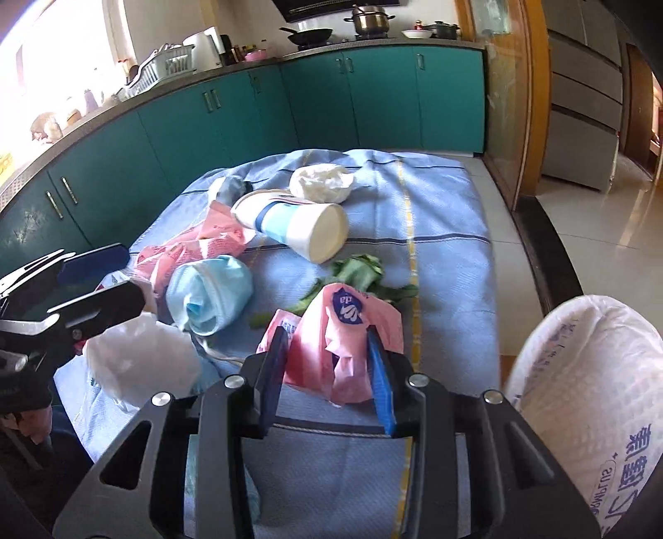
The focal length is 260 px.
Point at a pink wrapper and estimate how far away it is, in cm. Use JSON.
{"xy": [344, 343], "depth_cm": 10.4}
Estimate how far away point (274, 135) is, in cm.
135.2
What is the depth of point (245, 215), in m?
0.217
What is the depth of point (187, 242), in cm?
21.6
